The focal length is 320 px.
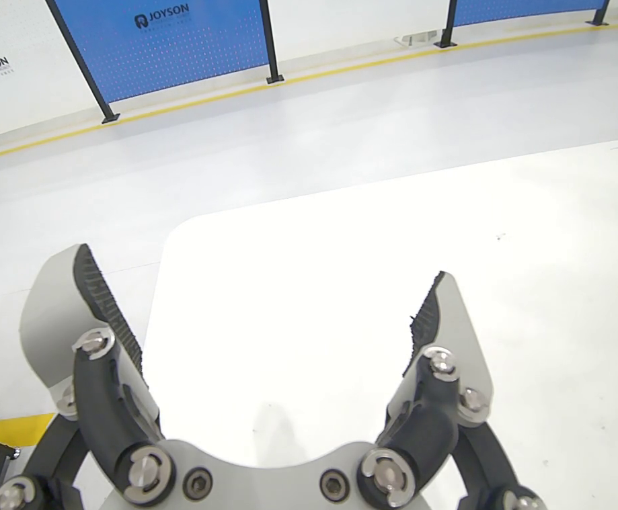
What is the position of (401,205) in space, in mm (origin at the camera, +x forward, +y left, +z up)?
(417, -114, 61)

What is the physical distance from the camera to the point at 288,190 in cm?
166.7

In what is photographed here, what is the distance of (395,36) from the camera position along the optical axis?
272.7 centimetres

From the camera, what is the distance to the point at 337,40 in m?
2.67

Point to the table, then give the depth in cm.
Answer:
(450, 234), 37.8 cm

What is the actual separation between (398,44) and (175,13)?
72.18 inches

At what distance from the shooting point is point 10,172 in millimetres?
2099

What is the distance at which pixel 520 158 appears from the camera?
1.517ft

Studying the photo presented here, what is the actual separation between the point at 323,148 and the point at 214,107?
3.753ft

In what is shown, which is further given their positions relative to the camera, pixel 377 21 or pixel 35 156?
pixel 377 21

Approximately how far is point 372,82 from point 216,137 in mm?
1240

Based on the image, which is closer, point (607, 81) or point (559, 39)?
point (607, 81)

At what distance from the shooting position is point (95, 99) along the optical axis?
7.895 feet

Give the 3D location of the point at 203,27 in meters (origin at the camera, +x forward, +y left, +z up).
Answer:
(2.354, 0.799, 1.756)

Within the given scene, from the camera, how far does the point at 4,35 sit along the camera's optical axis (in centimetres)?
191.4

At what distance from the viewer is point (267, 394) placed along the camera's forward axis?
0.869ft

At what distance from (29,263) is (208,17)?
7.067 feet

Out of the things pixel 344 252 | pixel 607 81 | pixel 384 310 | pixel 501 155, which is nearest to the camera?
pixel 384 310
